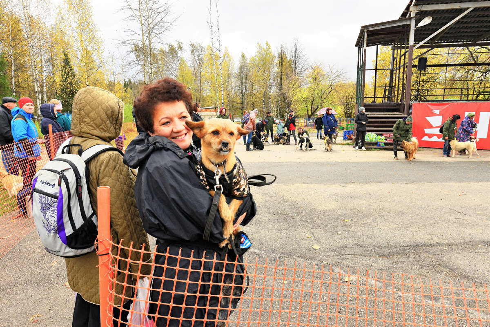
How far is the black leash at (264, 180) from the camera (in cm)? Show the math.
Endpoints: (248, 181), (276, 178)
True size ≈ 20.4 cm
Size in pixels = sqrt((276 - 248)^2 + (181 - 178)^2) = 28 px
Focal length ≈ 280 px
Distance = focal length * true size / size in pixels = 280 * 20.4 / 28 = 204.0 cm
